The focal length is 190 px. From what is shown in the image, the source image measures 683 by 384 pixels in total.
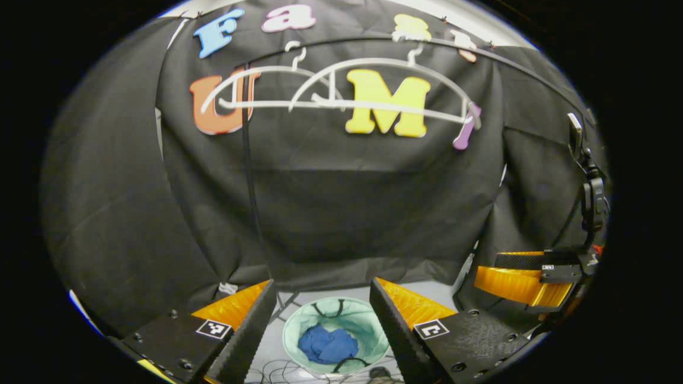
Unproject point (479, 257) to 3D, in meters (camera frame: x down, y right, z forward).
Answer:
(0.386, 0.768, 0.781)

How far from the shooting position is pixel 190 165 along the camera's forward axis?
0.57 m

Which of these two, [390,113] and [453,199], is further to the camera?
[453,199]

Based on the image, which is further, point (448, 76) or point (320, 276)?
point (320, 276)

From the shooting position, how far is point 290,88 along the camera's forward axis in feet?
1.75

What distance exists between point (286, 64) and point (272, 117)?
0.769 feet

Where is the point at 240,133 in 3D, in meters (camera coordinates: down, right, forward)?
(-0.232, -0.340, 0.561)

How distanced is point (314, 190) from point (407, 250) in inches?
23.49

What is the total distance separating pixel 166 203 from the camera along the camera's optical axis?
20.88 inches

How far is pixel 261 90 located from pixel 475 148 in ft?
2.89

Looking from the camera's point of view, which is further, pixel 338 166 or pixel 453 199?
pixel 453 199

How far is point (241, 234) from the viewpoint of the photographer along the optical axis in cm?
76.0

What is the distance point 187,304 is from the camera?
1.944ft

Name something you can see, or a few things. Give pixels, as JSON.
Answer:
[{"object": "mint-green laundry hamper", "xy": [301, 329]}]

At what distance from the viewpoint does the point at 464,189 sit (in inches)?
29.26

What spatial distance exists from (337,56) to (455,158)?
25.26 inches

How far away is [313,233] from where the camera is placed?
75.5 cm

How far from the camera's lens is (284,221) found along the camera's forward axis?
71.5 cm
